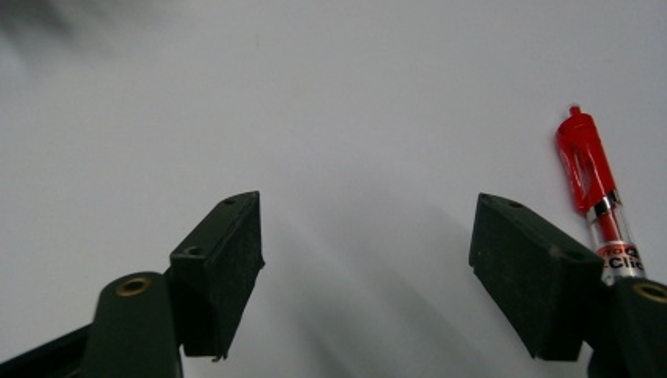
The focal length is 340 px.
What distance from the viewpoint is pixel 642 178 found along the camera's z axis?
14.4cm

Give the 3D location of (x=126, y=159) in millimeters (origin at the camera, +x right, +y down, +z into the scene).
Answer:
(-106, -15, 174)

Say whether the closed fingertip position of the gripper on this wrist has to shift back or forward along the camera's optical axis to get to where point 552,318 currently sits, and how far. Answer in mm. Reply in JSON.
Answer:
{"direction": "back", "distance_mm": 44}

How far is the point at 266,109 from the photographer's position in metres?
0.19

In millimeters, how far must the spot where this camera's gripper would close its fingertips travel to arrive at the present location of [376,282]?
32

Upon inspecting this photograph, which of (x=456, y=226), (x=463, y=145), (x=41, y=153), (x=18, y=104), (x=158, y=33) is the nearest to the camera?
(x=456, y=226)

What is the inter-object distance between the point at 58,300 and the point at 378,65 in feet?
0.63

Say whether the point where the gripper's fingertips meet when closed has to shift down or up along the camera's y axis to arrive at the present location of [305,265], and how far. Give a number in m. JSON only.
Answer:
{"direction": "down", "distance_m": 0.023}

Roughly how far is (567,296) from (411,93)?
0.14 metres

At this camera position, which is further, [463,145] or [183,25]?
[183,25]

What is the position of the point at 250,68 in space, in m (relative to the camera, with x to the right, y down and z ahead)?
(-0.051, -0.075, 0.212)

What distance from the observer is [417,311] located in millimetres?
119

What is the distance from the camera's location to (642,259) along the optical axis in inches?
4.85

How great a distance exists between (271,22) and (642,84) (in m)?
0.23

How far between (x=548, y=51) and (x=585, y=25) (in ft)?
0.13

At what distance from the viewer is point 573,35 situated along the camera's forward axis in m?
0.21

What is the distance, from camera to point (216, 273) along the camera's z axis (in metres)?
0.07

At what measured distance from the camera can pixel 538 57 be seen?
0.20 metres

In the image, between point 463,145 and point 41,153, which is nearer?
point 463,145

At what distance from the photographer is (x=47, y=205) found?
0.525ft

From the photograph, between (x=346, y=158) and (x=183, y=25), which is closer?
(x=346, y=158)

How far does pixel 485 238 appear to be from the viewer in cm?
9.3

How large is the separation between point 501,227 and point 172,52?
0.766ft

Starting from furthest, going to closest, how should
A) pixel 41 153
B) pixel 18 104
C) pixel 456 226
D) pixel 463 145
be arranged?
pixel 18 104, pixel 41 153, pixel 463 145, pixel 456 226

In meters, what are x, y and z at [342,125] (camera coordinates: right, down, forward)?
(0.005, -0.032, 0.176)

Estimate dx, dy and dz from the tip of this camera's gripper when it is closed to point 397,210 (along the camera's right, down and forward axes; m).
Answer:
(0.018, 0.002, 0.031)

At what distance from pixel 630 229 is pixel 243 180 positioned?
15.7 centimetres
